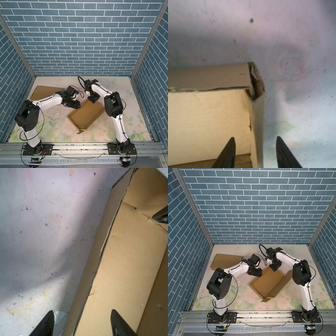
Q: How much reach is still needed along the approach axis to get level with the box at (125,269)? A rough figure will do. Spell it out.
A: eight centimetres
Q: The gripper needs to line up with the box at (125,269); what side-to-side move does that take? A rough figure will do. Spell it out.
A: right eight centimetres
